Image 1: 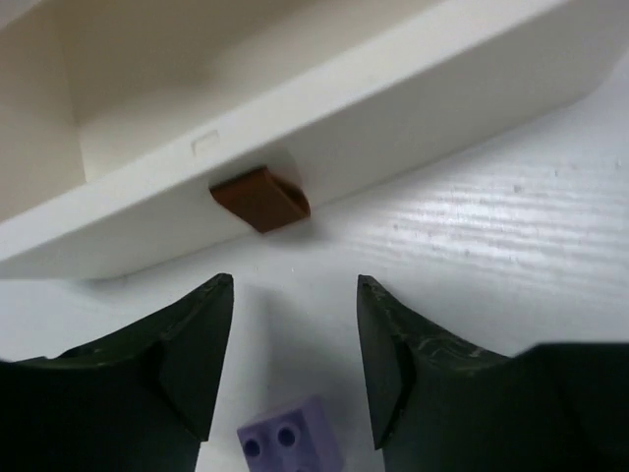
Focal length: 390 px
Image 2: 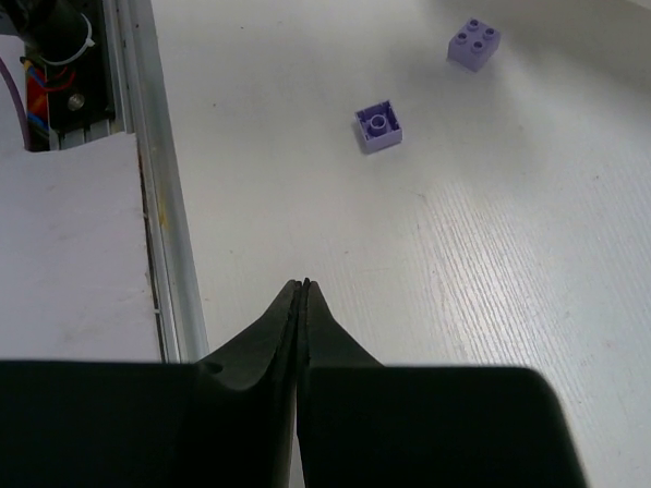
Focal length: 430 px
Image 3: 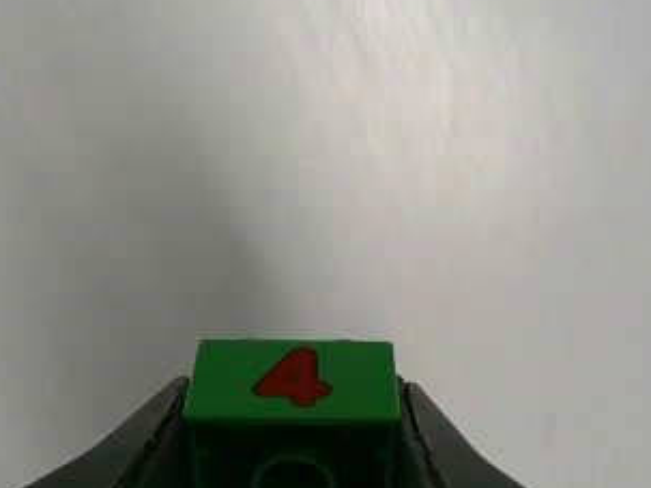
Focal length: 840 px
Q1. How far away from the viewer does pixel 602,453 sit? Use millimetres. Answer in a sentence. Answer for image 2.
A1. The camera is 290 mm from pixel 602,453.

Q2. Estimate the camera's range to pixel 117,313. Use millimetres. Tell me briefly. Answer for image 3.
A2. About 266 mm from the camera.

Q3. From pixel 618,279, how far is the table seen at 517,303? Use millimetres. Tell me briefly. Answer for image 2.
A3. Around 75 mm.

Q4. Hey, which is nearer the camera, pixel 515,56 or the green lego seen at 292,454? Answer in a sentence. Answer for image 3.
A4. The nearer one is the green lego seen at 292,454.

